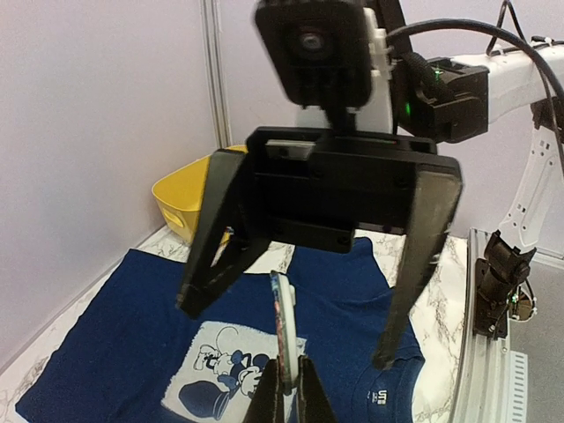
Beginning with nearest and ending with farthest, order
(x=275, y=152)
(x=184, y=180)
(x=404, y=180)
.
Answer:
(x=404, y=180) < (x=275, y=152) < (x=184, y=180)

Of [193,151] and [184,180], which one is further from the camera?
[193,151]

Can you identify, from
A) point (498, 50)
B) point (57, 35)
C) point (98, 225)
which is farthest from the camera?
point (98, 225)

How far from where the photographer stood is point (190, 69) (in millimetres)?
683

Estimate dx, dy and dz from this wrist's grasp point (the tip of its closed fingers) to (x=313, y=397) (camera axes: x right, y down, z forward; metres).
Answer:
(0.006, -0.007, -0.026)

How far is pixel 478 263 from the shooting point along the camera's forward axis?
536 millimetres

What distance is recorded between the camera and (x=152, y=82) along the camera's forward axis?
0.59m

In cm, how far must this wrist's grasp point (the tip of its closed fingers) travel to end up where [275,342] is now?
37.8

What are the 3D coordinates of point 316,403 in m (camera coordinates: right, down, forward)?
(0.007, 0.047, 0.065)

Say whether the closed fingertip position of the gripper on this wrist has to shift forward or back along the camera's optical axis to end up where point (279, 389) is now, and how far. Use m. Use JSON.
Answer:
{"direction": "back", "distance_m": 0.020}

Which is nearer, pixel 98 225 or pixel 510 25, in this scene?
pixel 510 25

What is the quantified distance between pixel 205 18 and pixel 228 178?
2.487ft

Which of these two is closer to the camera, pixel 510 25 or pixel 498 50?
pixel 498 50

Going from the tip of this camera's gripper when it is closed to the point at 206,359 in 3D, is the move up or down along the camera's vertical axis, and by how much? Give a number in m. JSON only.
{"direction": "down", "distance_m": 0.168}

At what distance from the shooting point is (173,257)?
618 mm

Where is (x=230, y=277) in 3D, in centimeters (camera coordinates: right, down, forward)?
(-2.8, 3.0, 14.5)

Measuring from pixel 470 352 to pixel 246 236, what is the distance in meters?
0.45

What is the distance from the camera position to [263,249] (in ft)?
0.58

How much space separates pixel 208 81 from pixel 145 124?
243 mm

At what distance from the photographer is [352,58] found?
90 mm

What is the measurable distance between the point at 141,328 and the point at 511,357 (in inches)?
25.35

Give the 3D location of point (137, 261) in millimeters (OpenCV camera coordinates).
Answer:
(-334, 98, 604)

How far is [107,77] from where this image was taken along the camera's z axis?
1.592 feet

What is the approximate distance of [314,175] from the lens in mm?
138

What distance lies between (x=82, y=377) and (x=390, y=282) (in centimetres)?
58.0

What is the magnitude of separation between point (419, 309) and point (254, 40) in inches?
28.29

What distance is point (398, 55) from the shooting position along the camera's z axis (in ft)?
0.59
